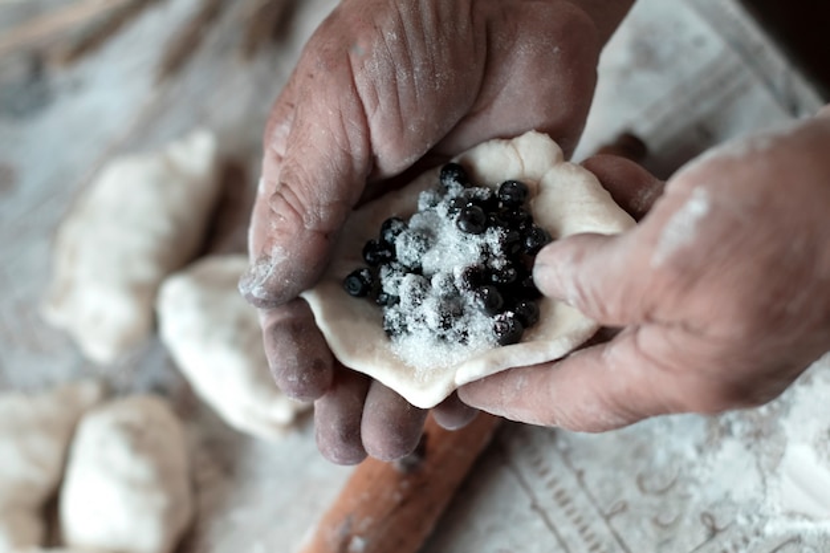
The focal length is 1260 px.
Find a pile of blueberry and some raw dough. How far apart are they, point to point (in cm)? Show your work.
Pile of blueberry: pixel (455, 264), depth ~ 36.5 cm
Raw dough: pixel (550, 211), depth ~ 37.4 cm
Gap in the image plane ~ 3.3 cm
Depth gap = 37.4 - 36.5 = 0.9 cm
Total distance = sqrt(gap in the image plane**2 + depth gap**2) = sqrt(3.3**2 + 0.9**2) = 3.4 cm
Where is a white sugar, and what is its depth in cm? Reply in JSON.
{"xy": [439, 285], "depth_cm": 36.1}
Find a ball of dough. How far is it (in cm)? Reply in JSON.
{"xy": [129, 243], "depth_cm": 54.8}
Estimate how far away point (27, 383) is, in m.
0.554
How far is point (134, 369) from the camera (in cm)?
55.0
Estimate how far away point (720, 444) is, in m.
0.420
